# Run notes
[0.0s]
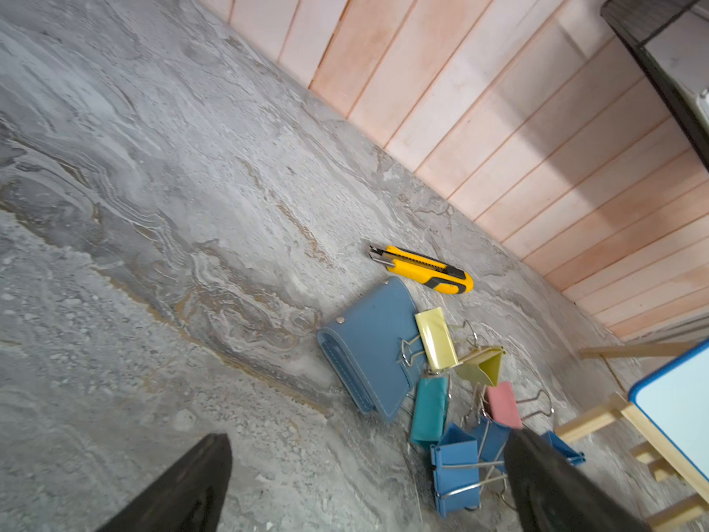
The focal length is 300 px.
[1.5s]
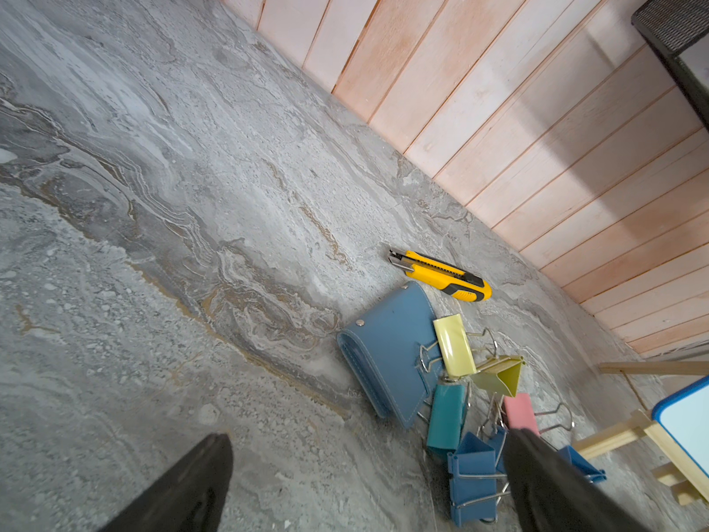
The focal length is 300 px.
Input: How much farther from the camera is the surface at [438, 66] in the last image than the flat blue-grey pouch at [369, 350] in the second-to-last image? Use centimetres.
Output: 17.3 cm.
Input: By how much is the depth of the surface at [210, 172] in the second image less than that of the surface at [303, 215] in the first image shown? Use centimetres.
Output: 4.1 cm.
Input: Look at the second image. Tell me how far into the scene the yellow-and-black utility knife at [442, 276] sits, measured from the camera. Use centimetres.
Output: Roughly 31.4 cm.
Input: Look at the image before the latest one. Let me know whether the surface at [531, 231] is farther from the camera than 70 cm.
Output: No.
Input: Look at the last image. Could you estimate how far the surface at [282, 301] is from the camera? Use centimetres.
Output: Roughly 21.9 cm.
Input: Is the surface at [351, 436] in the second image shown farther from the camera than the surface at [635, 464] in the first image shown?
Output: No.
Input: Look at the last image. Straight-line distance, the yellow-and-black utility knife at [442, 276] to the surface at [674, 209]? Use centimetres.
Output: Roughly 44.0 cm.
